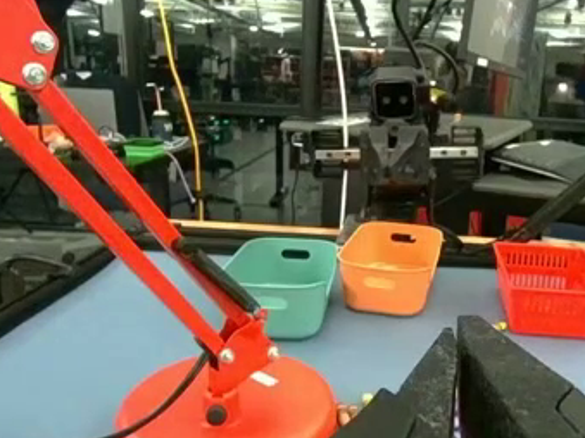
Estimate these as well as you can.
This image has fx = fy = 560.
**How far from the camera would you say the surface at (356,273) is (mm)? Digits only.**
580

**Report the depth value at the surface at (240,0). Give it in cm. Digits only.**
348

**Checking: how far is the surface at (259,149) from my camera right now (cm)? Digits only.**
355

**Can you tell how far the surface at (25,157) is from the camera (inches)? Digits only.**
11

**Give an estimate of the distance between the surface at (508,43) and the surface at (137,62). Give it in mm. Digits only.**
2602

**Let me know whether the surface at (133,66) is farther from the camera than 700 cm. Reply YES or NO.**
NO.

